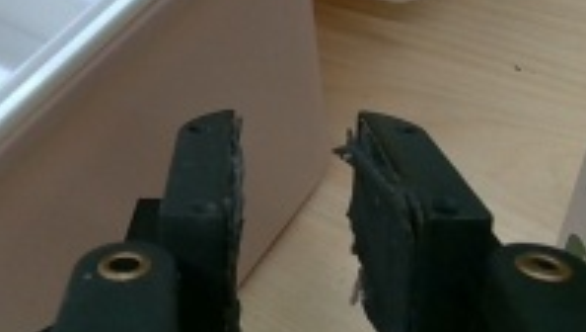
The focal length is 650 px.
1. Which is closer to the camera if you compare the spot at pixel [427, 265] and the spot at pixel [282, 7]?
Closer: the spot at pixel [427, 265]
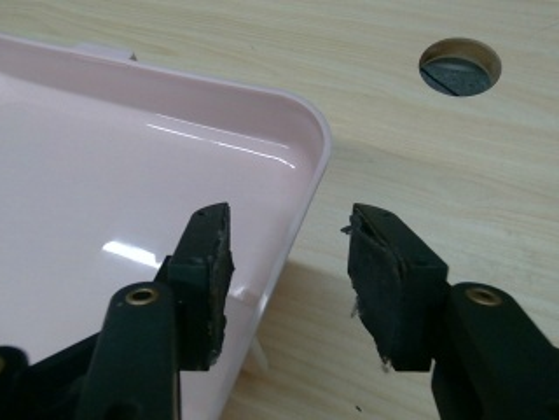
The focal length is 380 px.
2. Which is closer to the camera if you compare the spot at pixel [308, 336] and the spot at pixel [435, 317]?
Closer: the spot at pixel [435, 317]
